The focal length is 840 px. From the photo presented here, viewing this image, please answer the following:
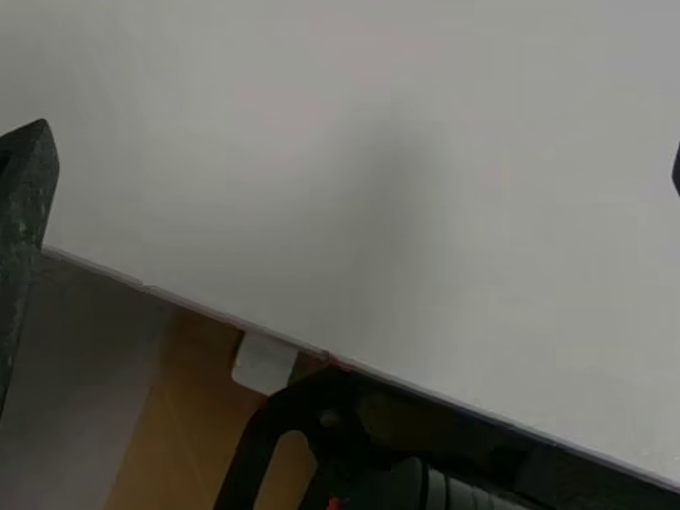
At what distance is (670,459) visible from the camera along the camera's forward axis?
20.1cm

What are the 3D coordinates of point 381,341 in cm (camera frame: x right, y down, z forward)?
(1.0, 2.1, 20.7)

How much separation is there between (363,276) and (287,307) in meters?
0.020

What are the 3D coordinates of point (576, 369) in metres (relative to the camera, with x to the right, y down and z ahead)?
(0.057, 0.027, 0.206)

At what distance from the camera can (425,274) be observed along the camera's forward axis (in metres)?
0.211

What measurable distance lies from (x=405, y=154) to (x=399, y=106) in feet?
0.044

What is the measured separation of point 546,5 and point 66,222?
0.142 metres

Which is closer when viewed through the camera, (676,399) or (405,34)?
(676,399)

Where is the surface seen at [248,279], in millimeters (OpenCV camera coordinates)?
(-23, 6, 210)

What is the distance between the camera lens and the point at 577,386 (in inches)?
8.06

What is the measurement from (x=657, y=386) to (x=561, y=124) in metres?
0.069

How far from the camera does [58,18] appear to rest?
0.225m

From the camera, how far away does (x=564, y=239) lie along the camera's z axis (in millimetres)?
213

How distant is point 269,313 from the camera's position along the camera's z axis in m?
0.208

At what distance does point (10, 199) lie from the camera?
0.100m

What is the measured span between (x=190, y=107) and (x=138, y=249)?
4.1 cm

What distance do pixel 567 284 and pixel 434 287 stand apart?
0.108 ft

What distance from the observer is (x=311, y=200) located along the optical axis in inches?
8.44

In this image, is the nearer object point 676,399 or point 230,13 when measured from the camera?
point 676,399

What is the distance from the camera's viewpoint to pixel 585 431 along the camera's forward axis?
203 millimetres
